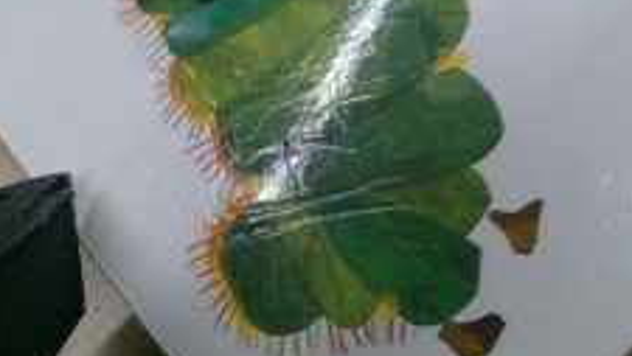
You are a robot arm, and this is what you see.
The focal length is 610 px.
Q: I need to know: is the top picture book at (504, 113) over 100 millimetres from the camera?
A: No.
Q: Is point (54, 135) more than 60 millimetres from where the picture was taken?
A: Yes.
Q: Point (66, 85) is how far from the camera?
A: Around 95 millimetres.
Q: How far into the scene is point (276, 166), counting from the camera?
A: Around 81 millimetres.
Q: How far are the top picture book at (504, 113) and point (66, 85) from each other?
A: Around 66 millimetres.
